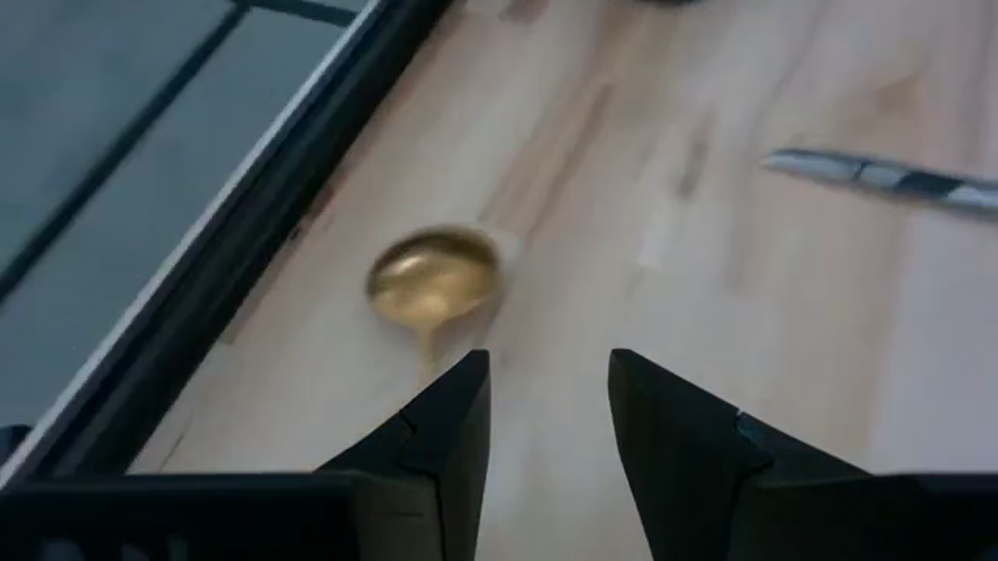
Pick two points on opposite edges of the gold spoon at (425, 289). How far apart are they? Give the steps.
Actual size: about 3.8 cm
Edges: (379, 257), (460, 314)
Size in the image = sqrt((460 - 379)^2 + (314 - 257)^2) = 99 px
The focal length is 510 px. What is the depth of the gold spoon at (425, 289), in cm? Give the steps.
Distance = focal length * actual size / size in the image = 510 * 3.8 / 99 = 19.6 cm
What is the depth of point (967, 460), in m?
0.148
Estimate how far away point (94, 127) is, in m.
1.484
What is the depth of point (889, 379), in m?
0.160
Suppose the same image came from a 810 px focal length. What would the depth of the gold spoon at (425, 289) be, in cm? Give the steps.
Distance = focal length * actual size / size in the image = 810 * 3.8 / 99 = 31.1 cm
